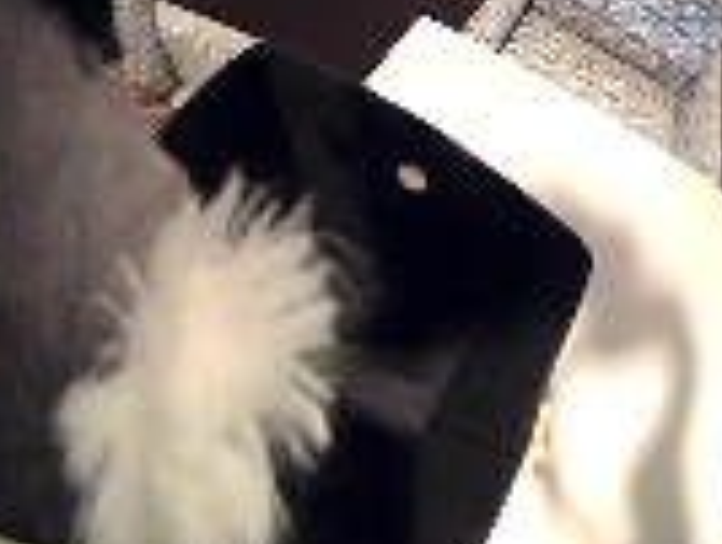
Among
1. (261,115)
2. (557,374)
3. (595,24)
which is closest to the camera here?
(261,115)

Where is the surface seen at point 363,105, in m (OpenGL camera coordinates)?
(-0.004, 0.113, -0.275)

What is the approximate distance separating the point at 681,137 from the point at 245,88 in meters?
1.284

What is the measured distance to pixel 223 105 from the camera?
284mm

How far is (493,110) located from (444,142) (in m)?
0.414

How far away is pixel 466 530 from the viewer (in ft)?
0.687

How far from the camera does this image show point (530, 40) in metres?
1.092

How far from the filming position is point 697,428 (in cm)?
44.4

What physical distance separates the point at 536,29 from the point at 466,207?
46.43 inches

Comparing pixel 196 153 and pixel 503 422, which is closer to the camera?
pixel 503 422

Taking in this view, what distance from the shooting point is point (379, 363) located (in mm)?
478

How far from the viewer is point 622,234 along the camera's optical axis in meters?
0.541

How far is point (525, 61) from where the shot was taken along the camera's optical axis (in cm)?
106.2

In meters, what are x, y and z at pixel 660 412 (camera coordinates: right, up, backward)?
(0.415, -0.217, -0.458)

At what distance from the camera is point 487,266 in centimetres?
37.3

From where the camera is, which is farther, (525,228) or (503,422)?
(525,228)

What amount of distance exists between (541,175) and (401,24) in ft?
5.158

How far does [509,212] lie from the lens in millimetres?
274

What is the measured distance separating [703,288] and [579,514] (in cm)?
43.4

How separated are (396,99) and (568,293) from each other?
46.2cm

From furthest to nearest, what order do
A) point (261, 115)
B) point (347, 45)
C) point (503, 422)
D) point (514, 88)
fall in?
point (347, 45) > point (514, 88) > point (261, 115) > point (503, 422)

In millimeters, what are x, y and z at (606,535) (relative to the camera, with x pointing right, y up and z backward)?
(292, -369, -415)
